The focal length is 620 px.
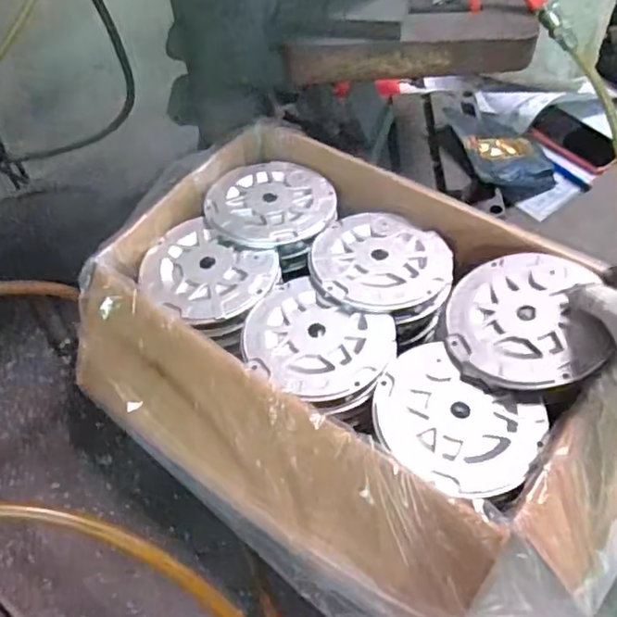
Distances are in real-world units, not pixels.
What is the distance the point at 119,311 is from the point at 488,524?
1.190ft

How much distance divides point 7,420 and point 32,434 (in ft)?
0.138

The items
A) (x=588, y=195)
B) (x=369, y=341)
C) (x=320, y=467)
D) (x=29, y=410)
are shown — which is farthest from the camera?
(x=588, y=195)

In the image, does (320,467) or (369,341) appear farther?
(369,341)

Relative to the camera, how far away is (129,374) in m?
0.585

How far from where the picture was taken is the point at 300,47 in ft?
2.133

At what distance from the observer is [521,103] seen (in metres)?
0.966

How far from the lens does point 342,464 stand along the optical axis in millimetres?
482

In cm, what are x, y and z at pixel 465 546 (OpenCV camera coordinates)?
(11.1, 16.8, 44.2)

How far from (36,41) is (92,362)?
28.44 inches

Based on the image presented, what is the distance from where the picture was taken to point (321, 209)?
0.649 meters

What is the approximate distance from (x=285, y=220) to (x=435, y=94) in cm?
44.1

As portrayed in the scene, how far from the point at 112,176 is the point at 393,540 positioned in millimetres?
762

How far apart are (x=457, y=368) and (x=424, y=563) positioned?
0.524 feet

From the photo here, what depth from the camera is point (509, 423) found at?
50.3cm

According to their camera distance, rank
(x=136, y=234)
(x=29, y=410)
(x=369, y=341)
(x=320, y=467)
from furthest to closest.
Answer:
(x=29, y=410) > (x=136, y=234) > (x=369, y=341) > (x=320, y=467)

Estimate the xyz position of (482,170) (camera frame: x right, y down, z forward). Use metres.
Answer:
(0.231, -0.183, 0.832)

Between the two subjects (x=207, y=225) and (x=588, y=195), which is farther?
(x=588, y=195)

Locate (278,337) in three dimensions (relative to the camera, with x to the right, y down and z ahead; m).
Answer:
(-0.028, 0.027, 0.575)

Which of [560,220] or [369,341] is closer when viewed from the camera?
[369,341]

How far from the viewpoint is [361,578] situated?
0.497m

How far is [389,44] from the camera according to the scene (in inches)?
24.05

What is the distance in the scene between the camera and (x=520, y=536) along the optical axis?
1.411 ft
